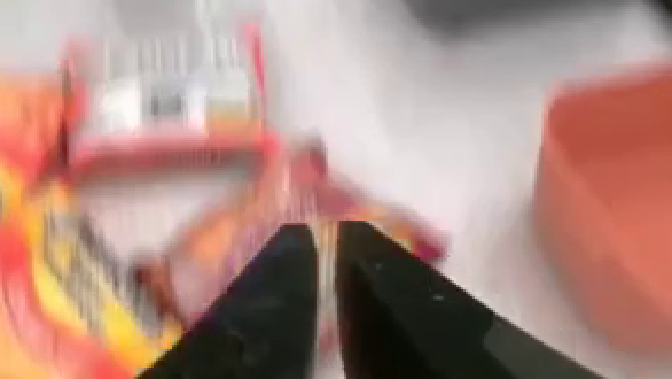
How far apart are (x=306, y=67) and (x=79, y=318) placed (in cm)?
24.3

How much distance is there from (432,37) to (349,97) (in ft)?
0.282

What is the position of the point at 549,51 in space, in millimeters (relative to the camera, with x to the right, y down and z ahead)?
(151, -100, 544)

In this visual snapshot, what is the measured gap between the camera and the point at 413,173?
47.7 centimetres

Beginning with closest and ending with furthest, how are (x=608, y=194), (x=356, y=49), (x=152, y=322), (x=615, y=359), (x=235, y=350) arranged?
(x=235, y=350)
(x=152, y=322)
(x=615, y=359)
(x=608, y=194)
(x=356, y=49)

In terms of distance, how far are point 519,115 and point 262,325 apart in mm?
458

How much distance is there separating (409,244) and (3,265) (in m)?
0.213

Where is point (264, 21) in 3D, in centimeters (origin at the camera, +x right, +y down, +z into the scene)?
(-5.4, -12.6, 54.5)

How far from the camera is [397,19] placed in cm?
55.4

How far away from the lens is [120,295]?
372 mm

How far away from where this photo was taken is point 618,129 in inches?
17.64

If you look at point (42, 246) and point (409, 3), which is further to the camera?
point (409, 3)

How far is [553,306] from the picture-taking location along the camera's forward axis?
0.432 meters

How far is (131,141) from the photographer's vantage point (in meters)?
0.438

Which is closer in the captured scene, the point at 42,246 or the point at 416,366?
the point at 416,366

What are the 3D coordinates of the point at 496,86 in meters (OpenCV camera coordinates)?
(0.109, -0.072, 0.523)

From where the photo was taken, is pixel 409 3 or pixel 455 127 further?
pixel 409 3

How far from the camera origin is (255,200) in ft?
1.351

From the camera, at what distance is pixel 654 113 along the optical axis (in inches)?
17.66

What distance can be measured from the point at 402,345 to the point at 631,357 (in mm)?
377

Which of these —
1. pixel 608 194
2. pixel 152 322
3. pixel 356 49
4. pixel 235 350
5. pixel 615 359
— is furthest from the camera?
pixel 356 49

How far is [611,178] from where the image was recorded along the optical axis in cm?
47.0

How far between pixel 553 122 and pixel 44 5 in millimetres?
379
